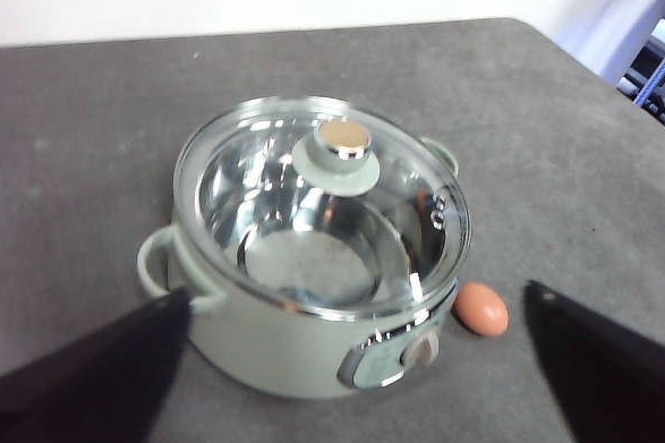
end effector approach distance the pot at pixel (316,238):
36.0 cm
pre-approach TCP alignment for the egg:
11.9 cm to the right, 20.7 cm down
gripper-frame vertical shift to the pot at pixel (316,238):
15.1 cm down
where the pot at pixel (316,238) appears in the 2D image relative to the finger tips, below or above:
above
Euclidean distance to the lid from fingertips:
38.9 cm
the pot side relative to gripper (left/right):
left
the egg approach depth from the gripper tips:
31.8 cm
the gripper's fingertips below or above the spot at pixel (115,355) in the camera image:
above
